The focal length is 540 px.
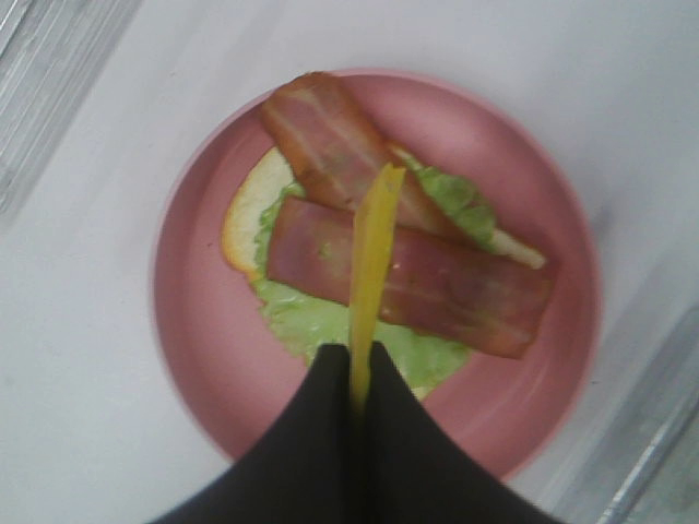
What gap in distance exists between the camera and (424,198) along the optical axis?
24.8 centimetres

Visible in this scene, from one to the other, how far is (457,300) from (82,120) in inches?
8.17

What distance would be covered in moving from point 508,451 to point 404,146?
0.491ft

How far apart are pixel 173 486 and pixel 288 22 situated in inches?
9.64

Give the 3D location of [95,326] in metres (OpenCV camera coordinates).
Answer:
(-0.131, 0.044, 0.284)

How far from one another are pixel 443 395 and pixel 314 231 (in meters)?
0.107

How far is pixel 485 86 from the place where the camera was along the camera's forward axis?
0.274 meters

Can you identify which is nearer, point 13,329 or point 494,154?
point 494,154

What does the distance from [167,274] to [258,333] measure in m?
0.053

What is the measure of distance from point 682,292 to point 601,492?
0.356 feet

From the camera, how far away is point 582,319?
24.9 centimetres

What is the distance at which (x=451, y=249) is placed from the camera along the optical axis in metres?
0.244

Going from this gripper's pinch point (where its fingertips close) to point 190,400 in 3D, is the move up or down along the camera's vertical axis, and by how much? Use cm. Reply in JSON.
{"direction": "down", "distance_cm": 4.2}

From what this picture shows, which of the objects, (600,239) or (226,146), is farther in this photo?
(600,239)

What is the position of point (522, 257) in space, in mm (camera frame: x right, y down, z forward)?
(80, 7, 252)

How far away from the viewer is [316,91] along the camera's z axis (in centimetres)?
24.4

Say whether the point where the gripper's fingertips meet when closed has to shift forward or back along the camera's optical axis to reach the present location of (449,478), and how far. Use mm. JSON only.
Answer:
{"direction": "back", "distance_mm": 51}

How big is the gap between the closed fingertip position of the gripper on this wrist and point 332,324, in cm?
13.2

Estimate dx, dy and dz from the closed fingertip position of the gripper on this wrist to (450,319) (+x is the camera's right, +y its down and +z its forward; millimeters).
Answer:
(45, 3, 125)

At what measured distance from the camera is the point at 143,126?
0.280 meters

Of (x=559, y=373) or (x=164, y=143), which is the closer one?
(x=559, y=373)

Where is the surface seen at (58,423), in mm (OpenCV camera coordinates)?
(-151, 94, 286)

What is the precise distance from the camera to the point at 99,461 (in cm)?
28.6

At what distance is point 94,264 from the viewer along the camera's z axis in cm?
28.3

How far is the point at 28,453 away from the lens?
28.8 cm
